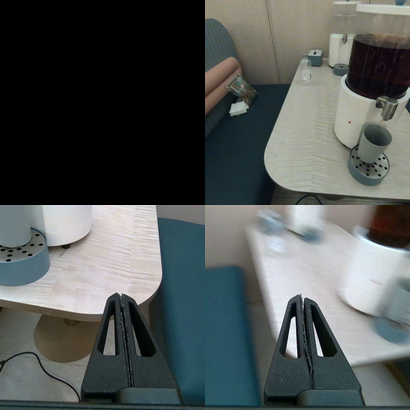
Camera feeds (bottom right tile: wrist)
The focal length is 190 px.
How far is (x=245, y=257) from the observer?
150.8cm

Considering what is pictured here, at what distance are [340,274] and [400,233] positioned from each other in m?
0.356

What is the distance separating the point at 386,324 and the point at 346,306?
0.518 feet

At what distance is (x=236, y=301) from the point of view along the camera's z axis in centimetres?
109.8

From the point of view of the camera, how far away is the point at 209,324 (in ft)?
3.055

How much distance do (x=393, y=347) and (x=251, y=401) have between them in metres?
0.537

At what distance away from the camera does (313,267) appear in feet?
2.950

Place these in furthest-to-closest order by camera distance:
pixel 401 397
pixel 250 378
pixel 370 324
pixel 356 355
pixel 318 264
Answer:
pixel 401 397 > pixel 318 264 > pixel 250 378 > pixel 370 324 > pixel 356 355

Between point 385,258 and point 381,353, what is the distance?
26.8cm

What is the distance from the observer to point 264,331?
1.529 metres

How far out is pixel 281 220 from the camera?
1.338m

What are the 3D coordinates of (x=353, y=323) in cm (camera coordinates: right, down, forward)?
(15.2, 5.4, 63.6)

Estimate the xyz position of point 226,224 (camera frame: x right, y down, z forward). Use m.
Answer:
(-0.590, -0.607, 1.284)

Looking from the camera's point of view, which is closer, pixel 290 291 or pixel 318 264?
pixel 290 291

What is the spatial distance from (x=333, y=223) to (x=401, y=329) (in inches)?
44.16

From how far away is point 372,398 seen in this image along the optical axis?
124.5cm

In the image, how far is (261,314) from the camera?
1.695m

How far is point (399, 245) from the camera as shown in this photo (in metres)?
0.535

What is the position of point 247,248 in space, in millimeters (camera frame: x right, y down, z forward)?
(-492, -482, 1466)

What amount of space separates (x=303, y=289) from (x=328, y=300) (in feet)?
0.382

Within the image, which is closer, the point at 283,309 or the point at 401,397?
the point at 283,309

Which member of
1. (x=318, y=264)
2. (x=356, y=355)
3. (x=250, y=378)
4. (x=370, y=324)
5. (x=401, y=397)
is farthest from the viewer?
(x=401, y=397)

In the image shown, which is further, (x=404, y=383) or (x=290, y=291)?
(x=404, y=383)
